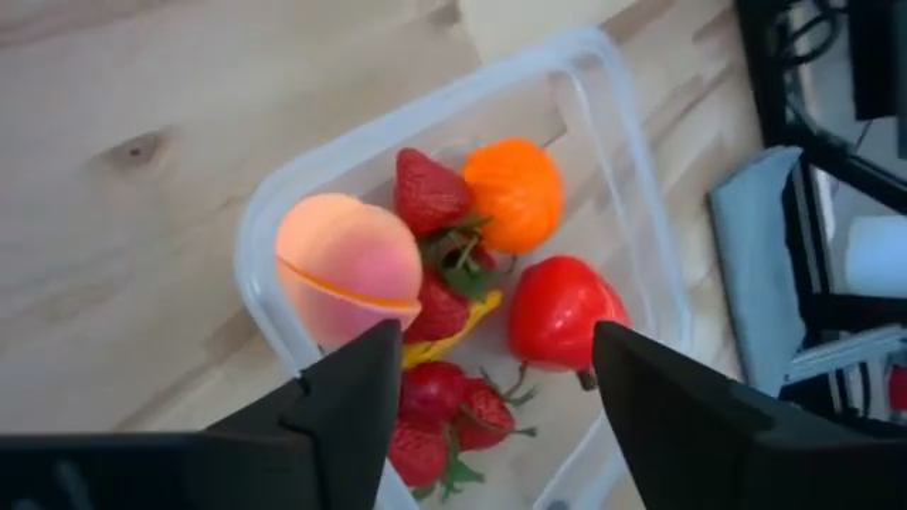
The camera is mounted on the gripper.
hand lateral shift for the peach-coloured ball @ <349, 258> - 4.3 centimeters left
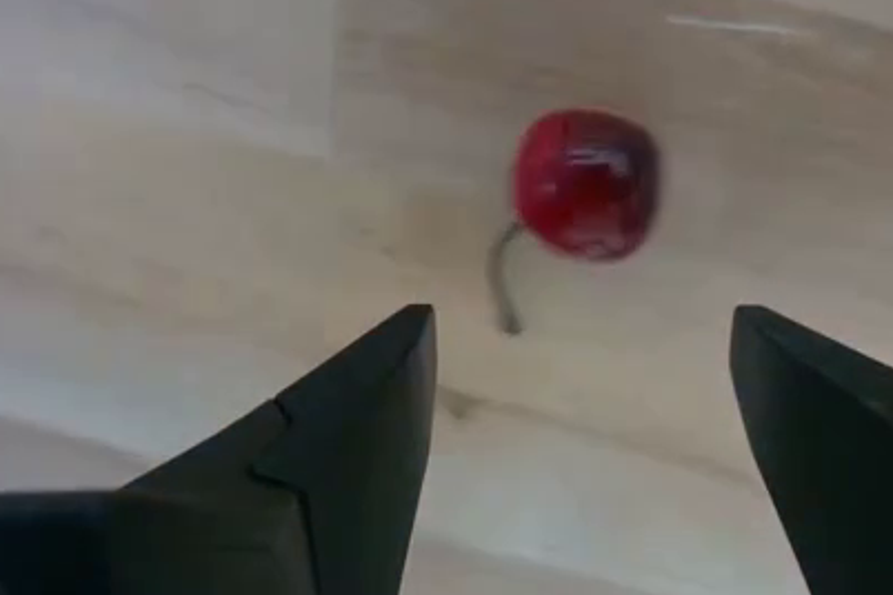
hand lateral shift for the stem @ <498, 278> - 1.7 centimeters left
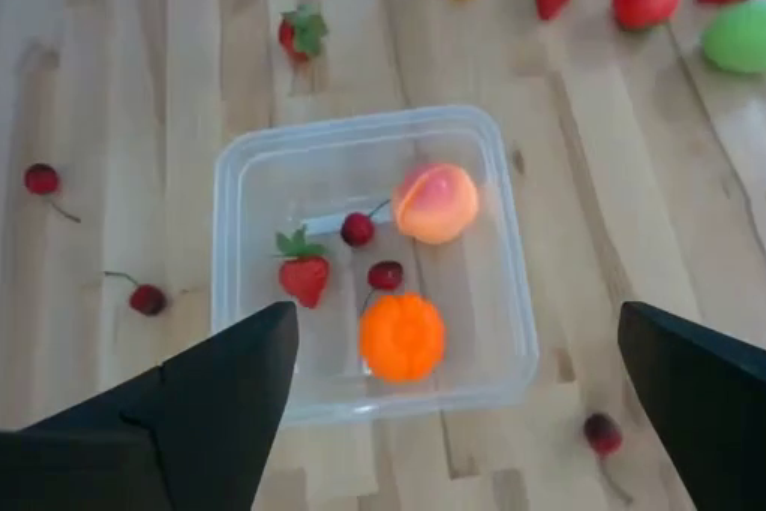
hand lateral shift for the pink-orange ball @ <438, 203> - 0.4 centimeters left
